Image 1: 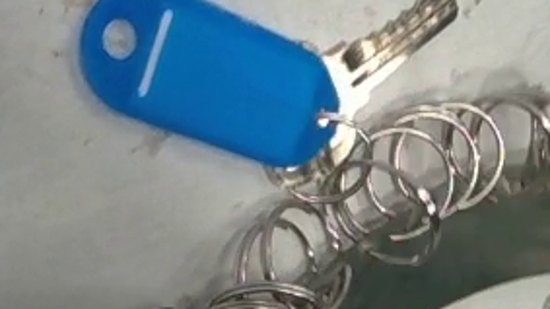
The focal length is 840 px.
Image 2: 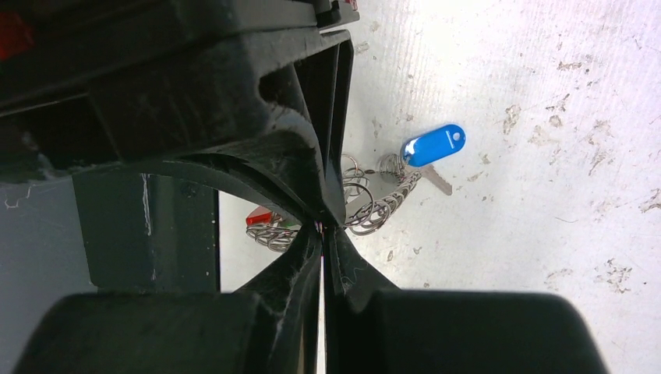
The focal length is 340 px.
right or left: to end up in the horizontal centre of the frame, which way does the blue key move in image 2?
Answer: left
